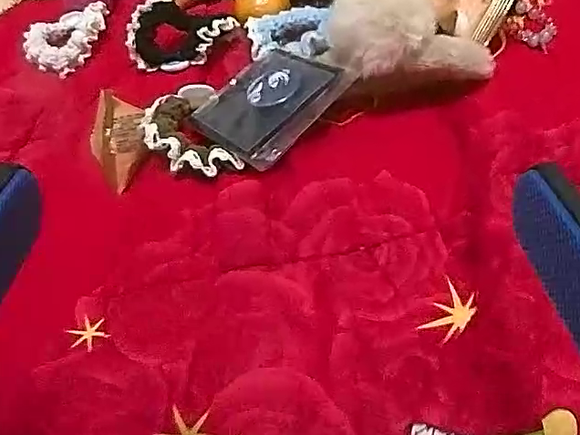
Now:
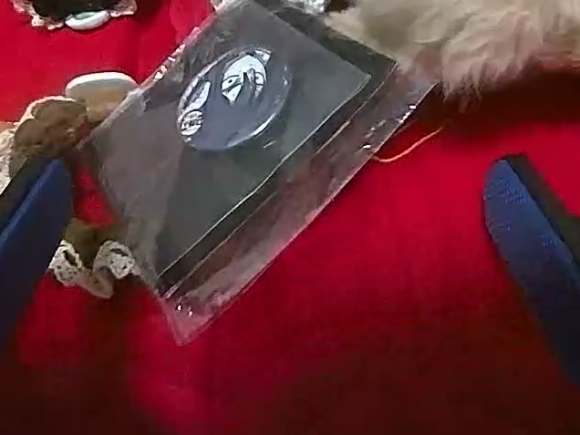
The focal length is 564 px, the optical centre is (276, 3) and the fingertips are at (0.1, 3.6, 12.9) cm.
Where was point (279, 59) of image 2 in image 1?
[294, 72]
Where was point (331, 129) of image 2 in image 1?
[317, 95]
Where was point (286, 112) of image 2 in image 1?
[298, 91]
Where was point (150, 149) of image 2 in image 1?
[232, 109]
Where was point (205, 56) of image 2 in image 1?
[256, 74]
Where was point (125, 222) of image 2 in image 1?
[223, 139]
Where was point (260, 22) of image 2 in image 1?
[281, 60]
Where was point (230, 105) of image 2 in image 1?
[273, 89]
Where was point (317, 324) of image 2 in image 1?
[311, 181]
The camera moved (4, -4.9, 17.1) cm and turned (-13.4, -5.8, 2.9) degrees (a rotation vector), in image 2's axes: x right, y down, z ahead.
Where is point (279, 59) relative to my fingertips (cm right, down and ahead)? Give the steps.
Match in image 1: (294, 72)
Lens distortion: small
With the camera's turn undone = (294, 72) rotated by (13.4, 5.8, -2.9) degrees = (352, -63)
Shift in y = -63 - 59 = -122 px
Pixels from centre = -63 - 3 = -66 px
Depth = (focal length * move down - pixels from centre * move ahead) / shift = (564 * (-4.9) - (-66) * 17.1) / (-122) = (-2763.6 - (-1128.6)) / (-122) = -1635 / (-122) = 13.4 cm
Right of the camera = (x - centre x) * depth / focal length = (279 - 276) * 13.4 / 564 = 0.1 cm
Down from the camera = (y - centre y) * depth / focal length = (59 - 3) * 13.4 / 564 = 1.3 cm
Offset = (right, down, depth) - fingertips = (0.1, 1.3, 13.4) - (0.1, 3.6, 12.9) = (0.0, -2.3, 0.5) cm
If I closed now, would that point be between the fingertips? no
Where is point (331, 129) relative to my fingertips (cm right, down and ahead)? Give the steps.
Match in image 1: (317, 95)
Lens distortion: small
With the camera's turn undone = (317, 95) rotated by (13.4, 5.8, -2.9) degrees = (376, -41)
Shift in y = -41 - 129 = -170 px
Pixels from centre = -41 - 3 = -44 px
Depth = (focal length * move down - pixels from centre * move ahead) / shift = (564 * (-4.9) - (-44) * 17.1) / (-170) = (-2763.6 - (-752.4)) / (-170) = -2011.2 / (-170) = 11.8 cm
Right of the camera = (x - centre x) * depth / focal length = (331 - 276) * 11.8 / 564 = 1.2 cm
Down from the camera = (y - centre y) * depth / focal length = (129 - 3) * 11.8 / 564 = 2.6 cm
Offset = (right, down, depth) - fingertips = (1.2, 2.6, 11.8) - (0.1, 3.6, 12.9) = (1.1, -1.0, -1.1) cm
If I closed now, would that point be between the fingertips? maybe
